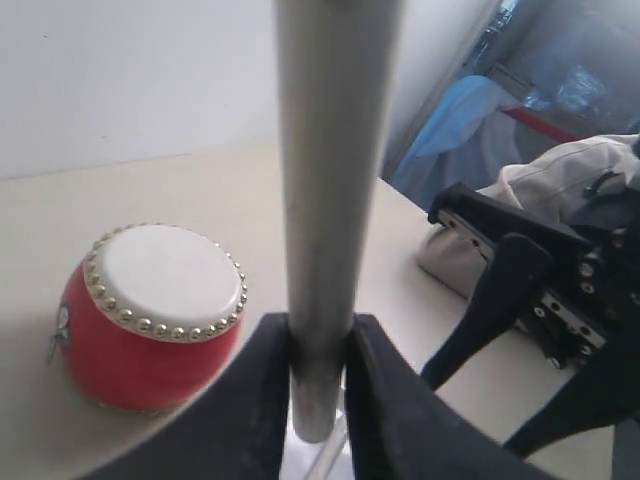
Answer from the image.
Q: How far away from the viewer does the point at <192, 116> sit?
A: roughly 69 centimeters
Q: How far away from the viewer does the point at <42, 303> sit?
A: roughly 43 centimeters
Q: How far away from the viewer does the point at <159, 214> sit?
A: roughly 59 centimeters
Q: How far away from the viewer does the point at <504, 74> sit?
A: roughly 292 centimeters
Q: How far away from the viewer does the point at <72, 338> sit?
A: roughly 34 centimeters
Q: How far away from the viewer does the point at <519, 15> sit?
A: roughly 281 centimeters
